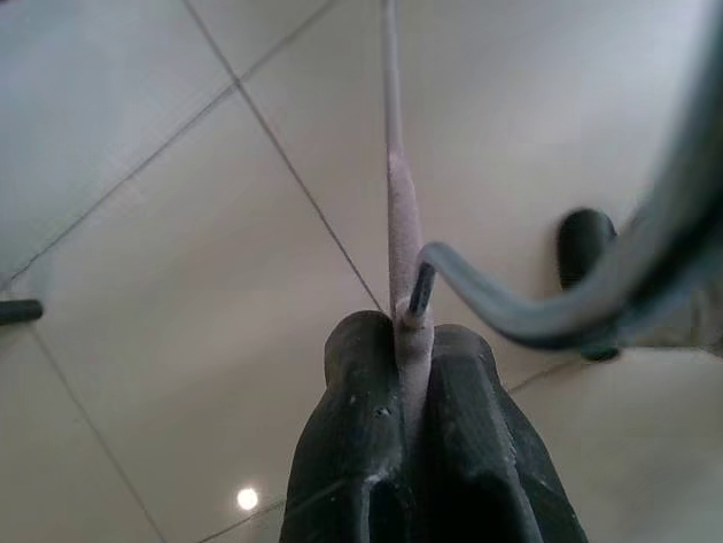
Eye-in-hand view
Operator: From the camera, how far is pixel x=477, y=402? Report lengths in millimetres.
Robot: It's about 67mm away.
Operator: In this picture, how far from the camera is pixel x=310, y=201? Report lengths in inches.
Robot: Looks like 25in.
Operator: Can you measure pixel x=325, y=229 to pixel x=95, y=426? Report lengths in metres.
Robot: Looks like 0.56m.
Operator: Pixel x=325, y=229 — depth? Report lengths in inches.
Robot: Roughly 25in.
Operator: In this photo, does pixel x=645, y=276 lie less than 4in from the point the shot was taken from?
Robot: No.
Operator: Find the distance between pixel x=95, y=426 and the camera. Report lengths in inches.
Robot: The camera is 32in from pixel x=95, y=426.
